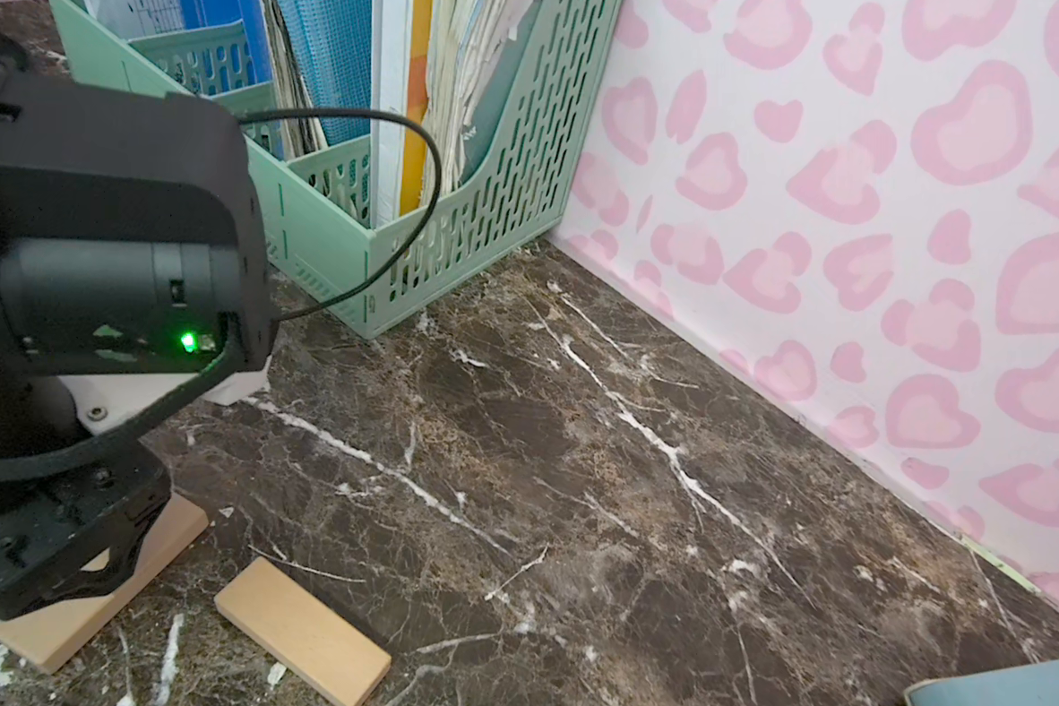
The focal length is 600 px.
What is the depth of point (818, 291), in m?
0.52
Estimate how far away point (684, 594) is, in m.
0.40
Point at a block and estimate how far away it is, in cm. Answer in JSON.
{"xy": [262, 601], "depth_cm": 31.2}
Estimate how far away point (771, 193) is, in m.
0.50
